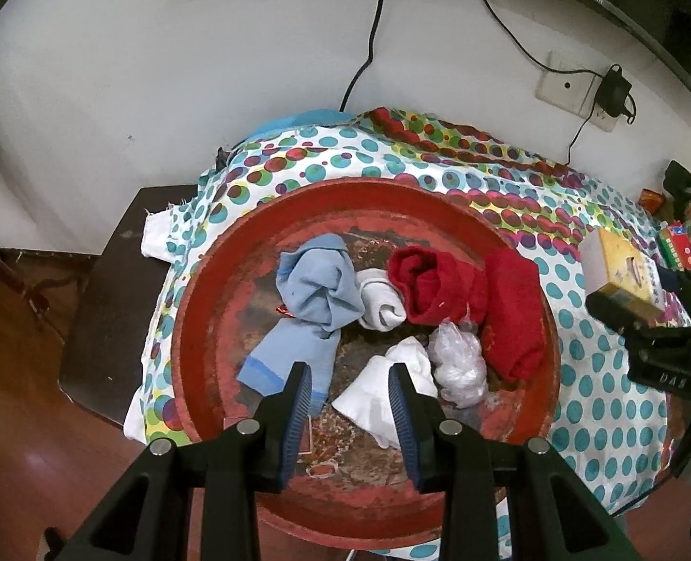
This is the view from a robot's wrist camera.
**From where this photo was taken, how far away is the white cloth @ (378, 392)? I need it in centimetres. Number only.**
18

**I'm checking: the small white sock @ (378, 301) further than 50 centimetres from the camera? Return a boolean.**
False

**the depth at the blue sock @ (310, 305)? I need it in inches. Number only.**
8

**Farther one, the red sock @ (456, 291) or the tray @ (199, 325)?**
tray

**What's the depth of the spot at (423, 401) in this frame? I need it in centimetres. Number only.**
9

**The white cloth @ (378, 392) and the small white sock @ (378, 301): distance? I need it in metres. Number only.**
0.06

